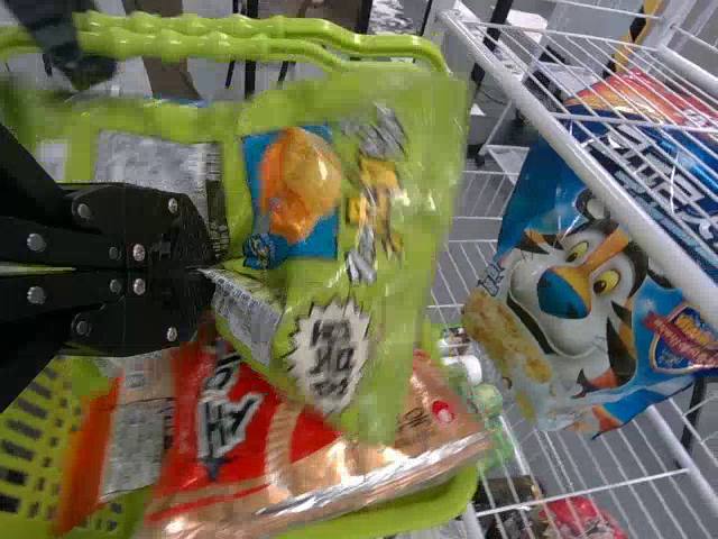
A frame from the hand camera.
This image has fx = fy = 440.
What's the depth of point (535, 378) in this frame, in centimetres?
41.3 cm
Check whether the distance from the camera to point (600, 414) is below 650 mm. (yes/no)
Yes
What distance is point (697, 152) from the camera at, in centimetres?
35.4 cm
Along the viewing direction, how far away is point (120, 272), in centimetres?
12.7 cm
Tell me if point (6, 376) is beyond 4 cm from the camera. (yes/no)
Yes
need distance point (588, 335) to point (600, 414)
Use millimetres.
88 mm
